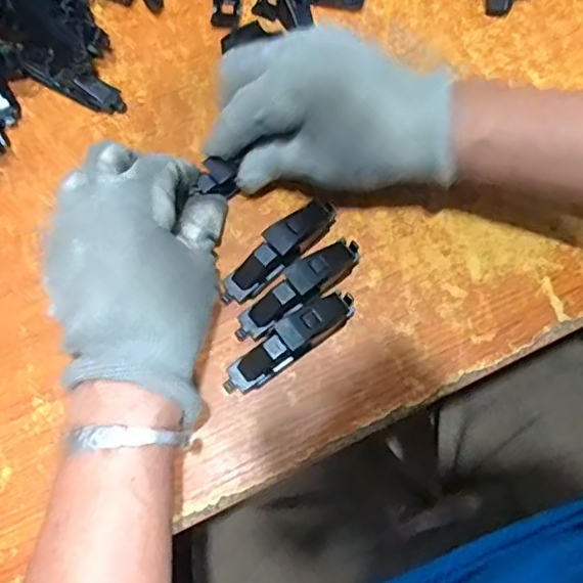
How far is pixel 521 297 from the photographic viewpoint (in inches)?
13.38

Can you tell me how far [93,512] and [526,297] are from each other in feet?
0.82

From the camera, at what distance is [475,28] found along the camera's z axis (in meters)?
0.40

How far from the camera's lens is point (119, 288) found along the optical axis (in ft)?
0.90

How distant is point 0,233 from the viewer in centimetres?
35.3

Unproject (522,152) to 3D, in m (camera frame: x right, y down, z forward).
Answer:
(0.112, -0.067, 0.290)

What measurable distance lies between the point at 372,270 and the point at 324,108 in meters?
0.10

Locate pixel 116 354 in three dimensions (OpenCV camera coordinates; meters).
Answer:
(-0.080, 0.029, 0.274)

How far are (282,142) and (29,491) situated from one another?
0.739 feet

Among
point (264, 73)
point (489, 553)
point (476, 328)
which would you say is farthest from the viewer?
point (489, 553)

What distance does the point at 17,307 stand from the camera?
1.113ft

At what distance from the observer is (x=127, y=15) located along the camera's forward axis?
40.3cm

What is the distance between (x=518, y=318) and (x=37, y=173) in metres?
0.30

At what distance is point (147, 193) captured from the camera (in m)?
0.29

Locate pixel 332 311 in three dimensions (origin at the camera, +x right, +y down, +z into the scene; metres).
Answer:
(0.023, 0.011, 0.326)

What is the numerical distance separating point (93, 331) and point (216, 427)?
85 mm

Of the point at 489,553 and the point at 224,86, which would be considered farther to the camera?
the point at 489,553

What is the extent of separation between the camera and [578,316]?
1.103 ft

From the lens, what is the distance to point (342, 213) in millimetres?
358

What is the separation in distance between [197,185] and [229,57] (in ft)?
0.23

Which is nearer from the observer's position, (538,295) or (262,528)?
(538,295)

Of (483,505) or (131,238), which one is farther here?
(483,505)

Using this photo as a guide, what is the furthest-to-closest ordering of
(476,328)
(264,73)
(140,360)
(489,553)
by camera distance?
(489,553) > (476,328) > (264,73) > (140,360)
